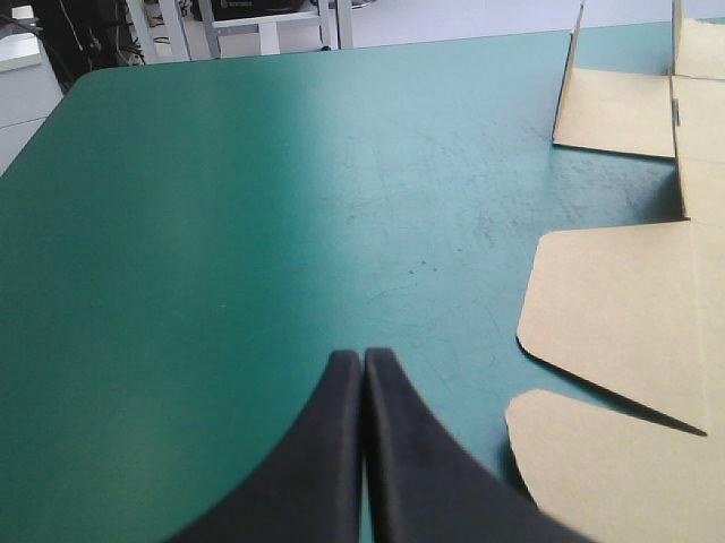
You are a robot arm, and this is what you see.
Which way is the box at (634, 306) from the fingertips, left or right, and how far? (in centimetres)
17.5 to the right
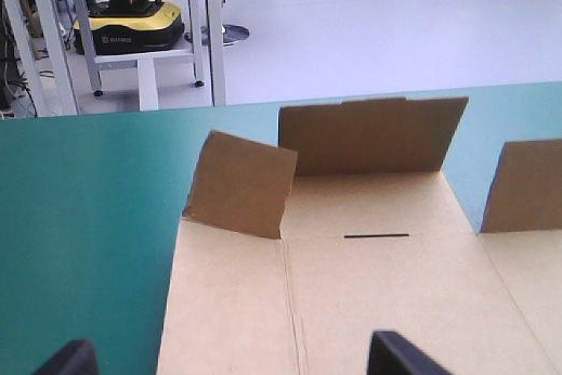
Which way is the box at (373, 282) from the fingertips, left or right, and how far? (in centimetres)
12.6 to the right
